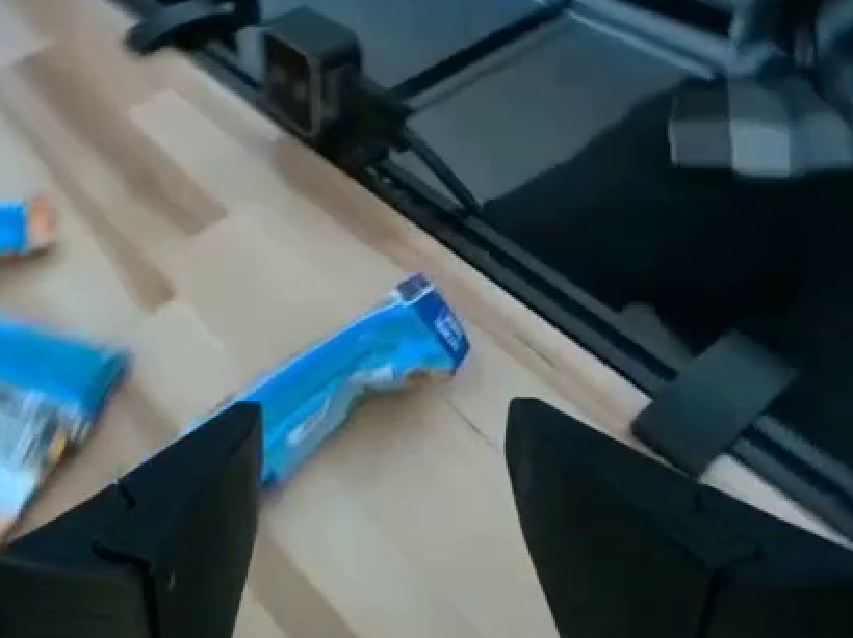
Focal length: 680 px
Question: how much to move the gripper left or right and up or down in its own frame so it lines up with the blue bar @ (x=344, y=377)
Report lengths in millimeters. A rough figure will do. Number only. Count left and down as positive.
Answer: +5, +39

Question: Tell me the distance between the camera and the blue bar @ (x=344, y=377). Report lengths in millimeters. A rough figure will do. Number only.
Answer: 223

